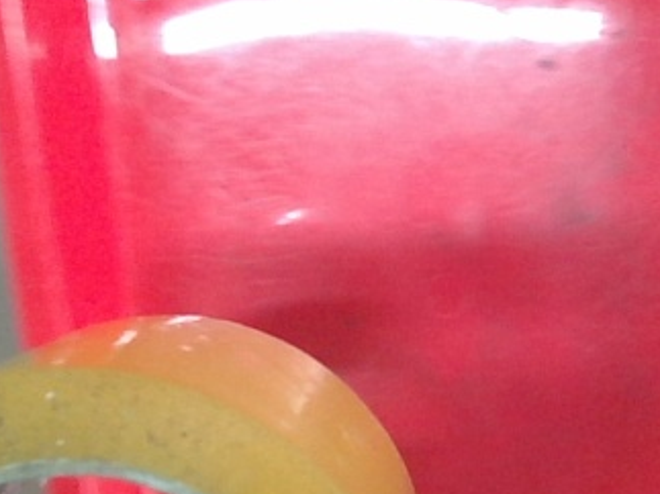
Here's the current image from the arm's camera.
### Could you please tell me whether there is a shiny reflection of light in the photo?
Yes, there is a bright reflection of light.

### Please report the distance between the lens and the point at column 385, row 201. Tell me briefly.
About 26.7 cm.

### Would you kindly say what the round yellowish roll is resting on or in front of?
It is against a shiny red surface.

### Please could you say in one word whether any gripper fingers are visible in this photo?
No

